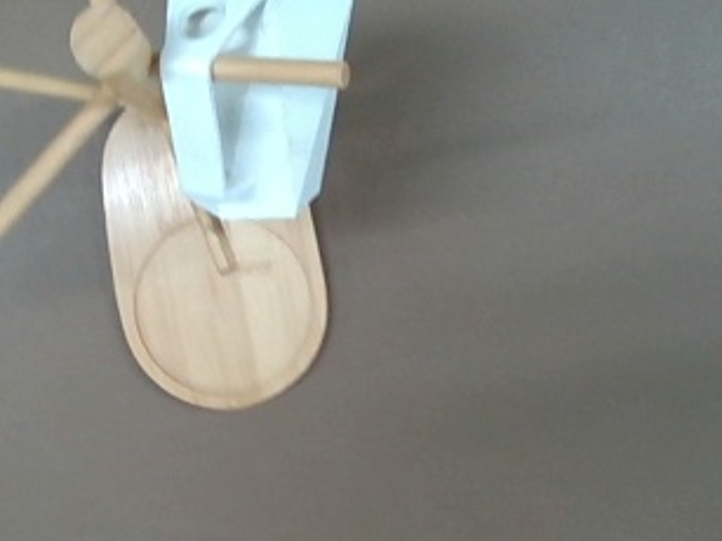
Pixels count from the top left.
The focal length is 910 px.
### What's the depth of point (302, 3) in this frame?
Approx. 33.8 cm

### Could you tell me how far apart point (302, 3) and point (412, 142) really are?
Approx. 27.9 cm

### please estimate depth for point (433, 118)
Approx. 61.1 cm

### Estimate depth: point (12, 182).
Approx. 58.9 cm

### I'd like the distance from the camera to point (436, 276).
Approx. 61.5 cm

